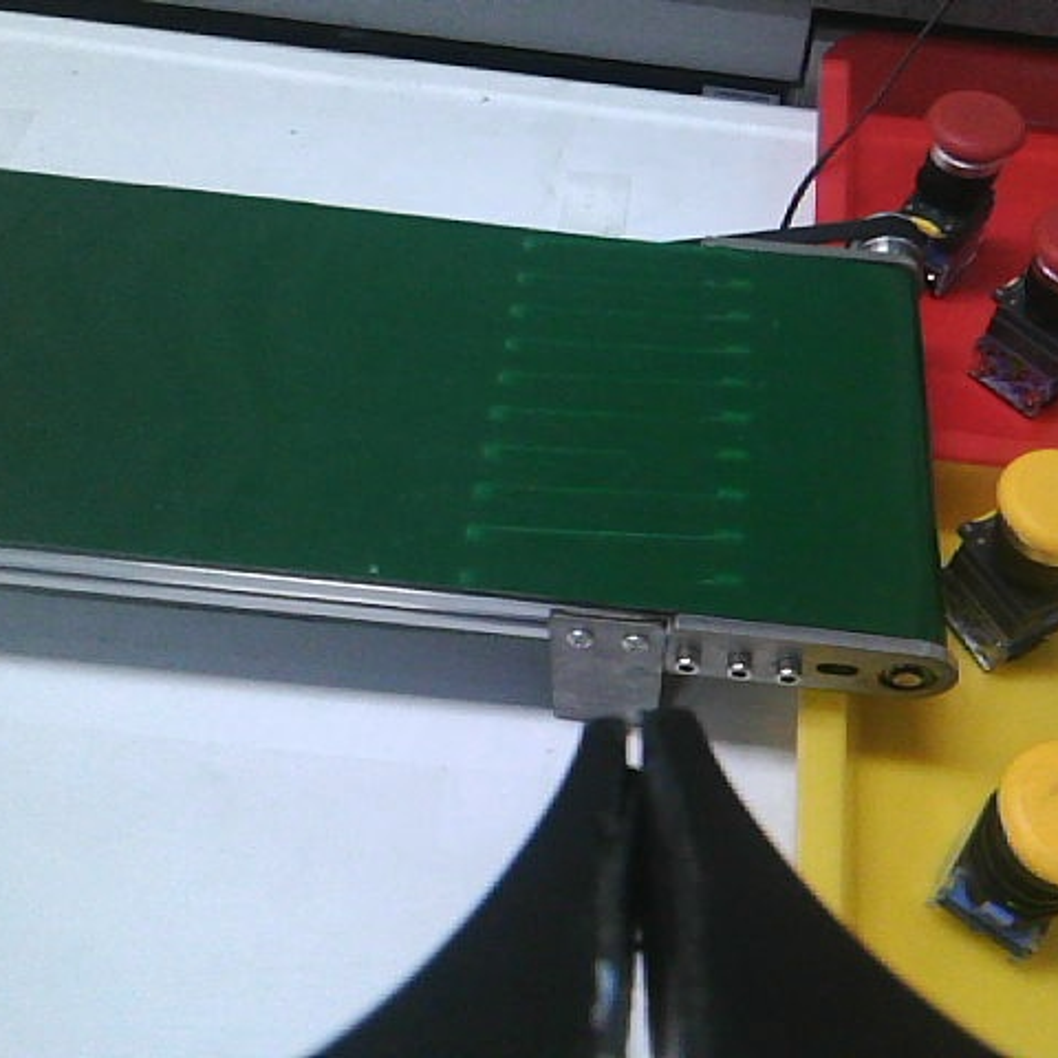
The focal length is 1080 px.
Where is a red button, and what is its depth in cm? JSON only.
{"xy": [979, 131], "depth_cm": 41.8}
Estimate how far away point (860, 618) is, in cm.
30.2
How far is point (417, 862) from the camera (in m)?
0.33
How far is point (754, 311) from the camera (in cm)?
36.4
